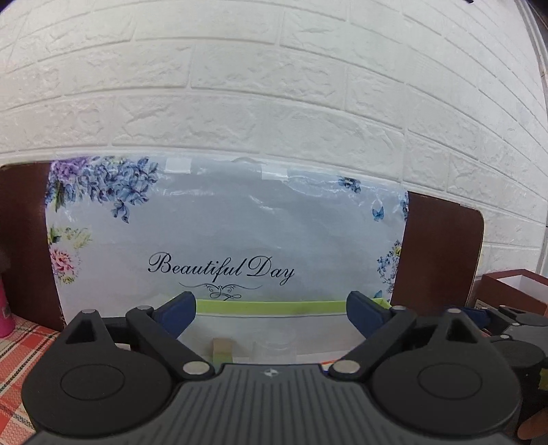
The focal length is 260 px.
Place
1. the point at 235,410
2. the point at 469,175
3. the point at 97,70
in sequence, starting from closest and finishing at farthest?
the point at 235,410 < the point at 97,70 < the point at 469,175

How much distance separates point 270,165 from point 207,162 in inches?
2.77

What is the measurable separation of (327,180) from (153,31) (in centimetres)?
30.6

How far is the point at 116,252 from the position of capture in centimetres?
26.1

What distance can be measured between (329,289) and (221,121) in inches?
9.62

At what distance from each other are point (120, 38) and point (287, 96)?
25.1 centimetres

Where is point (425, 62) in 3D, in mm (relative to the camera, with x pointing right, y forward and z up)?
(253, 286, 276)

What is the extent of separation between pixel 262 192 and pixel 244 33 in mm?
213

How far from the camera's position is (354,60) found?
0.904ft

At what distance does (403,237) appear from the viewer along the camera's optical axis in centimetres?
31.5

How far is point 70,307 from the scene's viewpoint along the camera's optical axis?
0.264 m

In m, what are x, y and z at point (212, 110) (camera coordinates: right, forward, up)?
(-0.067, 0.270, 0.142)

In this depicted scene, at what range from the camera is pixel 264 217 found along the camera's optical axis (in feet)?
0.919

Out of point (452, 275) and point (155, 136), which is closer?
point (155, 136)

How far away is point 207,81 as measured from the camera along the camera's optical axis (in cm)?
26.0

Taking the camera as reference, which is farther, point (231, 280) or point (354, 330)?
point (354, 330)

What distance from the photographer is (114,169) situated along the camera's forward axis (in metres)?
0.246

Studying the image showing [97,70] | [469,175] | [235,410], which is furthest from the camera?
[469,175]

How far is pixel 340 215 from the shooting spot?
29.3 centimetres

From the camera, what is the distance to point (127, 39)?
22.6 centimetres

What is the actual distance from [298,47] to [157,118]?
199 mm

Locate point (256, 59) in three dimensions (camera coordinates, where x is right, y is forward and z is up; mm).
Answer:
(-16, 262, 212)
